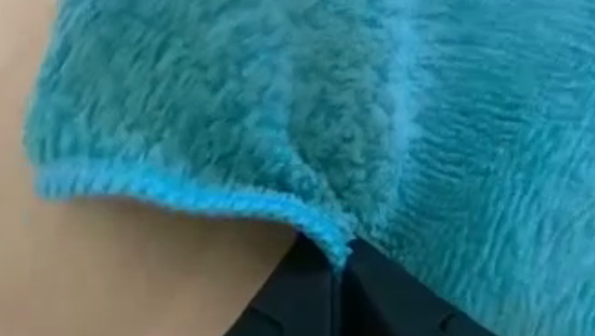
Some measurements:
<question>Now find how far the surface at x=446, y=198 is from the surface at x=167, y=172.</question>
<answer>~2 inches</answer>
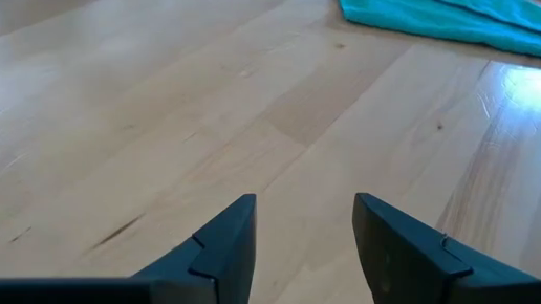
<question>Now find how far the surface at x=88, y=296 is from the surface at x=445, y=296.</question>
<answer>~2 inches</answer>
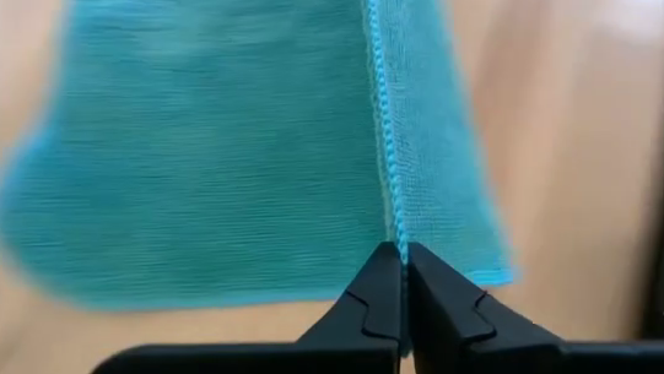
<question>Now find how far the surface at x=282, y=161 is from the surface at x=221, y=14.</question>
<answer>~4 inches</answer>
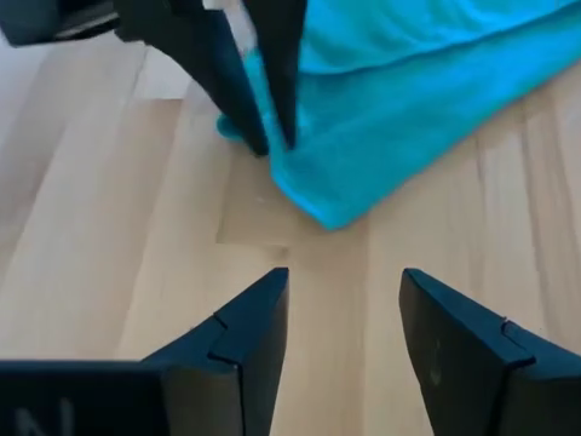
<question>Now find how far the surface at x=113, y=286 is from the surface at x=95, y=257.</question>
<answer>~1 inch</answer>
